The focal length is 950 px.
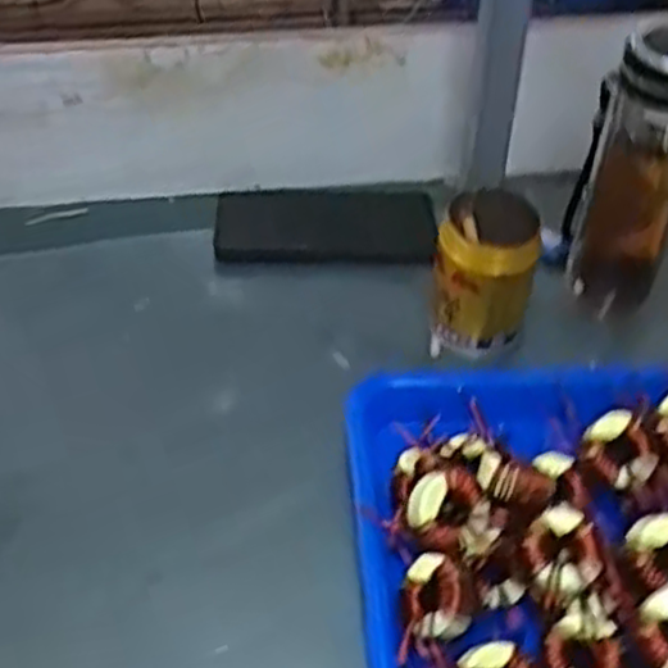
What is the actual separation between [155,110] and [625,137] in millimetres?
339

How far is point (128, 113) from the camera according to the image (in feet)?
2.32

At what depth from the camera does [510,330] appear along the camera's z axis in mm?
638

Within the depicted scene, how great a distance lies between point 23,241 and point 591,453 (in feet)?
1.38

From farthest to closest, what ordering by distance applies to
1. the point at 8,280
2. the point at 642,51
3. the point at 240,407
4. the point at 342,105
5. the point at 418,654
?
the point at 342,105, the point at 8,280, the point at 240,407, the point at 642,51, the point at 418,654

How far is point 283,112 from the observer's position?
74.3 centimetres

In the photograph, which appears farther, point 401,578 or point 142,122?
point 142,122

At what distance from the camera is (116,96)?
694 millimetres

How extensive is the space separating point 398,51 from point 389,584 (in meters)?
0.41

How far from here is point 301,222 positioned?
2.405ft

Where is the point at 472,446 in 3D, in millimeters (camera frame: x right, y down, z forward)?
(75, 61, 516)

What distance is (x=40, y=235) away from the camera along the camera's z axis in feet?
2.34

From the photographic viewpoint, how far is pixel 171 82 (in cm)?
69.8

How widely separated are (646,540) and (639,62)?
274 millimetres

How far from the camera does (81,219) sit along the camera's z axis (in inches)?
28.86

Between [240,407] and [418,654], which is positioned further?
[240,407]

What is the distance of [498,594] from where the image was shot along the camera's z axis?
18.83 inches

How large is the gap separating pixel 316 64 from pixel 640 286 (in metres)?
0.29

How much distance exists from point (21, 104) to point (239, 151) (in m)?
0.17

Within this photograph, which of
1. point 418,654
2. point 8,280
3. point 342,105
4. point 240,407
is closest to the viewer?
point 418,654

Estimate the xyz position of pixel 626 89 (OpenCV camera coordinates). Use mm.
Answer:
(174, -145, 566)

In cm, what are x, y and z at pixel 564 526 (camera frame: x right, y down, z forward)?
(11.5, 9.6, 47.4)

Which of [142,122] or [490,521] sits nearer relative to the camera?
[490,521]
